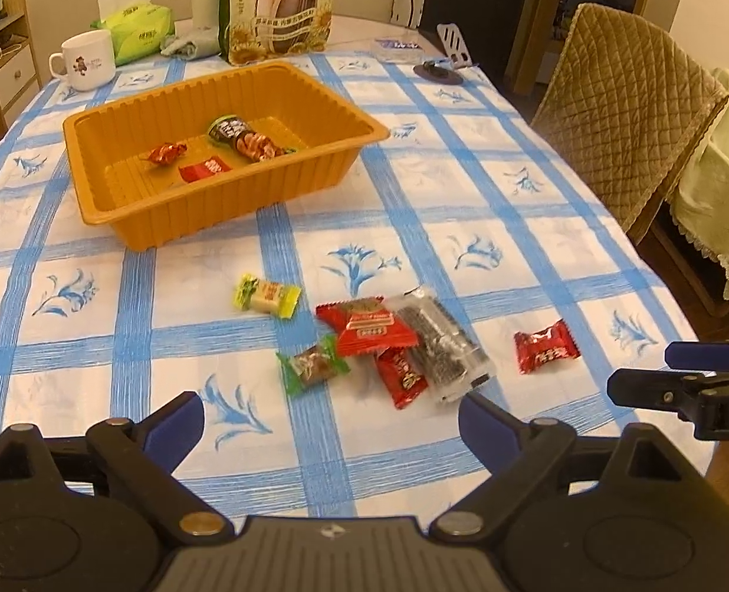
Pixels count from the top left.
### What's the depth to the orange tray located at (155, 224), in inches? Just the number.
12.5

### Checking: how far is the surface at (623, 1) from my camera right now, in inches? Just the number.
120.7

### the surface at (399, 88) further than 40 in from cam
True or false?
False

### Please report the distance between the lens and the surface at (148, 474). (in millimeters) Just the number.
69

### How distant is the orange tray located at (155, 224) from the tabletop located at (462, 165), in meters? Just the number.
0.340

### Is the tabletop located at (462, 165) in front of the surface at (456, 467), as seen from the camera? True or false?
False

